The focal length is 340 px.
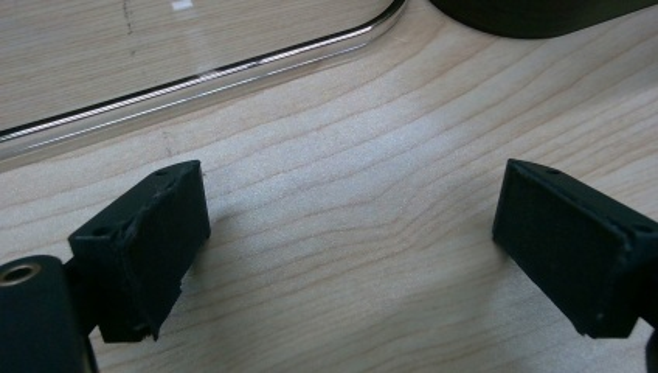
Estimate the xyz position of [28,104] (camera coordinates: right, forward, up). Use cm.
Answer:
(-11.0, 12.3, 3.0)

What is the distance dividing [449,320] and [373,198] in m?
0.047

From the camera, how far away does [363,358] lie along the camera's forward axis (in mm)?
103

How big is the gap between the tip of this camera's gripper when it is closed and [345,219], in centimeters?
0.9

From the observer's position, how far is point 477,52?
5.77 inches

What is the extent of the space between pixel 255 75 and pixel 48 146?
0.079 m

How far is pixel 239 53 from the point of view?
5.23 inches

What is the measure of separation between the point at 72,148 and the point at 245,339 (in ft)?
0.305

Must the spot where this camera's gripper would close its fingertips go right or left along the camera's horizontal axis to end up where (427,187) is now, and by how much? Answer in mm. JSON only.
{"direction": "right", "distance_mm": 26}

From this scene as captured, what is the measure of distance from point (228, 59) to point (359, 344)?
0.372 feet

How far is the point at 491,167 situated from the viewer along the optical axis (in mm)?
127

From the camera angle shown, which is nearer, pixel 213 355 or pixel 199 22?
pixel 213 355

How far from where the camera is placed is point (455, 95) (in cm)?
13.9

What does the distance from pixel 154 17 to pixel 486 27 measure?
0.141 m

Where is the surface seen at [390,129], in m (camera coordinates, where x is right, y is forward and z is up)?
(0.025, 0.132, 0.022)

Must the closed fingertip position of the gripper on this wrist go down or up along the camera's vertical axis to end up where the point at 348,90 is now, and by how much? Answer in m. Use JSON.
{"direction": "up", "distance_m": 0.045}

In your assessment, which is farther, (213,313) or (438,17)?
(438,17)

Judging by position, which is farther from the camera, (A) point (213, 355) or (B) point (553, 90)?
(B) point (553, 90)

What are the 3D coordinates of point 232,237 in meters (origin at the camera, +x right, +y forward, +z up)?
(-0.032, 0.114, -0.017)

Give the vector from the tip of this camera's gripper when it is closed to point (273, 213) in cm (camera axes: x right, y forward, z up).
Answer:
(-2.9, 0.5, -0.3)

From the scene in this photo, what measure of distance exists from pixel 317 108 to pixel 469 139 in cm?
6.1

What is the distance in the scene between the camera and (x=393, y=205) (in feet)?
0.394

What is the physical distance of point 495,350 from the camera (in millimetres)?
105

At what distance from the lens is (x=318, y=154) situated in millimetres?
126

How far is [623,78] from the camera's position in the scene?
14.5 cm
